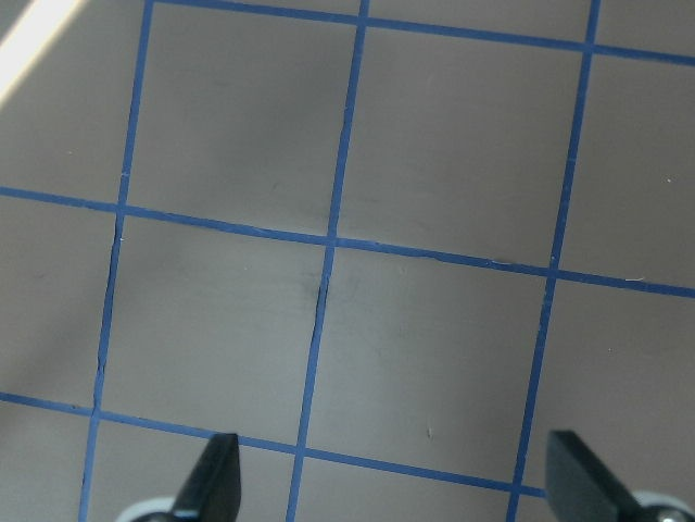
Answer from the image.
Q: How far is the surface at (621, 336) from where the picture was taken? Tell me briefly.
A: The surface at (621, 336) sits about 0.534 meters away.
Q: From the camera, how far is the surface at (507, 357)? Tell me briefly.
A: Around 0.543 meters.
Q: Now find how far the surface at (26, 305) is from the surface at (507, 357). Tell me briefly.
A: It comes to 0.548 meters.
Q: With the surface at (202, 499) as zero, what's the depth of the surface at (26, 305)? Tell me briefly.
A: by 0.467 meters
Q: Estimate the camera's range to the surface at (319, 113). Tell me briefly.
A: It's 0.547 meters away.
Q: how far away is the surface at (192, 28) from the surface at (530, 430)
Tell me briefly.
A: About 0.574 meters, straight-line.
